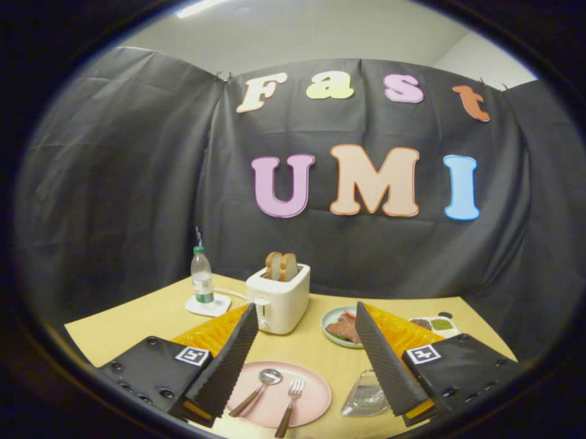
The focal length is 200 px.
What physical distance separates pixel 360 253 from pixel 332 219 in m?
0.187

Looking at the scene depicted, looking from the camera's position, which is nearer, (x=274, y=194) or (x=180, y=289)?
(x=180, y=289)

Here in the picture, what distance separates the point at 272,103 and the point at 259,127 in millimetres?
171

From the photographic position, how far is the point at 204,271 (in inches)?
21.05

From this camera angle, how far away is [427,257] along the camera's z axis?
0.621 metres

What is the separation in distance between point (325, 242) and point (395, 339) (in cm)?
70.9

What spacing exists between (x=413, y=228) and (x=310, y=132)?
2.061 ft

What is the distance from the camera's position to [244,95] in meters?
0.967

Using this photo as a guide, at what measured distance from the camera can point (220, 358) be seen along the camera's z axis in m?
0.065

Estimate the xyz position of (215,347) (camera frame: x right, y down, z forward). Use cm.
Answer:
(-4.2, 7.3, 7.5)

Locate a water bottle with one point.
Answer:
[201, 277]

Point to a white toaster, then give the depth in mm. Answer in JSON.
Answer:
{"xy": [280, 299], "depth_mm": 432}

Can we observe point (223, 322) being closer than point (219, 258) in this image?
Yes

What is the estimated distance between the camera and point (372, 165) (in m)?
0.704

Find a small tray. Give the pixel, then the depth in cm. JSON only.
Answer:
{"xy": [436, 325], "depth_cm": 37.2}

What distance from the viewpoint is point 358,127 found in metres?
0.722

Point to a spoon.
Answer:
(259, 388)

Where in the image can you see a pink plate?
(307, 410)

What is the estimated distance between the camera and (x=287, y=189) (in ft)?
2.763

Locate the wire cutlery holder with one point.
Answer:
(367,395)

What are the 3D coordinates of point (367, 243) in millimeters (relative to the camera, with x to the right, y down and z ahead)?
(283, 104, 718)

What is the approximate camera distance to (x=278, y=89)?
2.861 feet

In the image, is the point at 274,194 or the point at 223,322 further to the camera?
the point at 274,194
